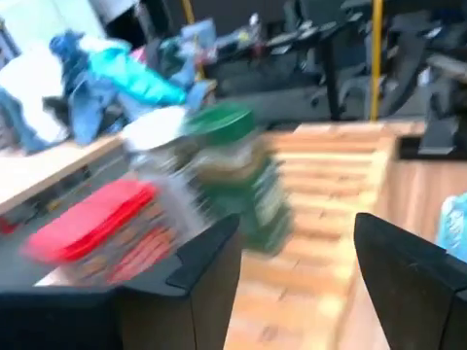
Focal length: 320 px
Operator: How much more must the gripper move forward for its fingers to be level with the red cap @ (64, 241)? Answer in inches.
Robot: 2.1 in.
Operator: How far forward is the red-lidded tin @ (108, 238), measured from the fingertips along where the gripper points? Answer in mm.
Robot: 57 mm.
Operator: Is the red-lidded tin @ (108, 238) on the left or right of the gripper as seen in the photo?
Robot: Left.
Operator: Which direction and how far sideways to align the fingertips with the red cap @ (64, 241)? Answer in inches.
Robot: 4.8 in left.
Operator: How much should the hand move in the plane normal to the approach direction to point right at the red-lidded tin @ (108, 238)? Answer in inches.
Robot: 3.9 in left / 1.4 in down.
